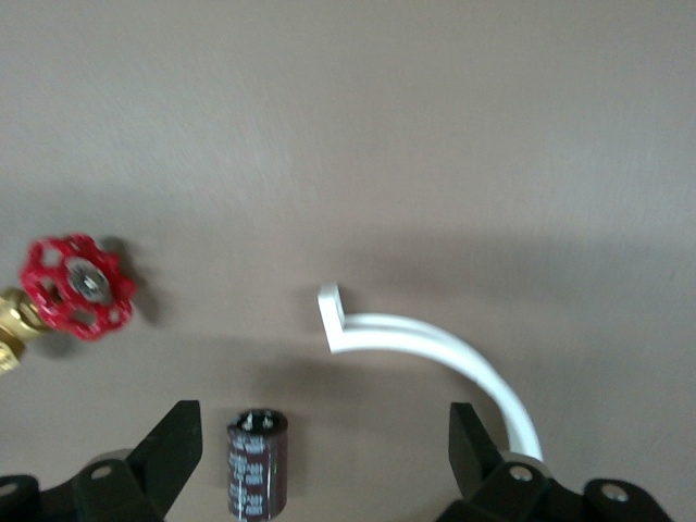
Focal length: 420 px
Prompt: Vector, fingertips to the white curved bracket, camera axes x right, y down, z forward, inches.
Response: [0.6, -1.3, 1.2]

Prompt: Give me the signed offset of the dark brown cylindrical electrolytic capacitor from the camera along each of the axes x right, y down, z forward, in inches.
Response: [-1.8, 3.2, 8.0]

